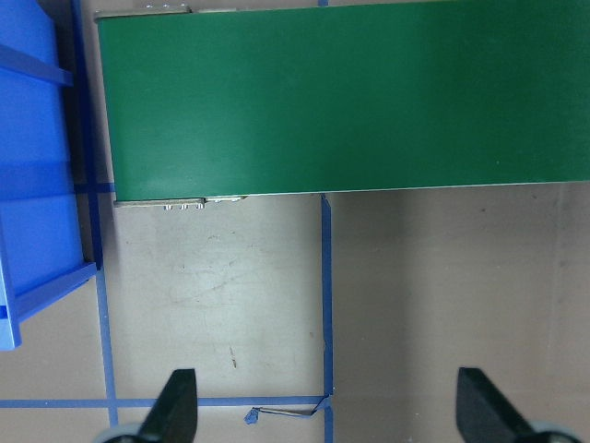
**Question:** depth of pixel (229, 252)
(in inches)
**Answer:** Pixel (229, 252) sits 17.7 in from the camera.

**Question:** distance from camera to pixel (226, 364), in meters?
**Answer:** Pixel (226, 364) lies at roughly 0.467 m from the camera.

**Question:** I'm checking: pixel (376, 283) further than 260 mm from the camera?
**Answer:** Yes.

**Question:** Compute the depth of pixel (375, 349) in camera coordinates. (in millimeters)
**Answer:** Relative to the camera, pixel (375, 349) sits at a depth of 462 mm.

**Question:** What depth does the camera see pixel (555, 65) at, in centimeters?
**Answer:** Relative to the camera, pixel (555, 65) sits at a depth of 35.4 cm.

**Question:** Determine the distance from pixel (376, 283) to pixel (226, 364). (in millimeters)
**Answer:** Taking depth into account, pixel (376, 283) and pixel (226, 364) are 185 mm apart.

